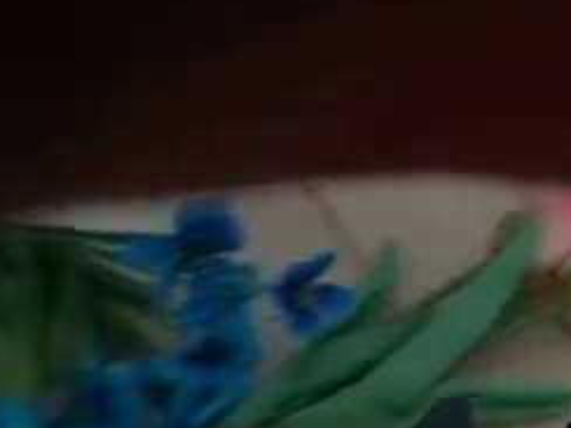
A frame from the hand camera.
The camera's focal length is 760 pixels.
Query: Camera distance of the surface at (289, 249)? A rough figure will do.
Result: 31 cm
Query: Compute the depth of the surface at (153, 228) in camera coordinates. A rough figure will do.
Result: 32 cm
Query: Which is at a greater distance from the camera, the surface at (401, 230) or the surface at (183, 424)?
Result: the surface at (401, 230)
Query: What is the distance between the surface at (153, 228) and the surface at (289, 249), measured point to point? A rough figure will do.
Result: 5 cm
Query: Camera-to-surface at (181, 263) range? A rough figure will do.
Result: 29 cm
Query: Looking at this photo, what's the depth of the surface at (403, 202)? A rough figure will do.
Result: 32 cm
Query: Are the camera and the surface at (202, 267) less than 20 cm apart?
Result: no
